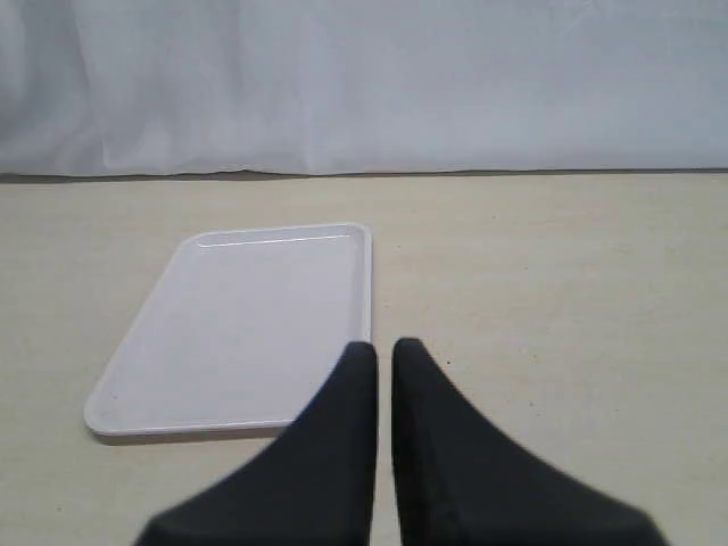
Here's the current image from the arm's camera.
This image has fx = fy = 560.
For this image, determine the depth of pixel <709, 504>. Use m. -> About 0.298 metres
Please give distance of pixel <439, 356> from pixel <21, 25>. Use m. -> About 0.613 metres
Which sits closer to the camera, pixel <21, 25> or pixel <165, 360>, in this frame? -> Pixel <165, 360>
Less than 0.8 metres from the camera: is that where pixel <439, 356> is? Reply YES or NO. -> YES
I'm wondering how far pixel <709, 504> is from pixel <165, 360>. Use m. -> About 0.362 metres
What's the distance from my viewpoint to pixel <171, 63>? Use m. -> About 0.647 metres
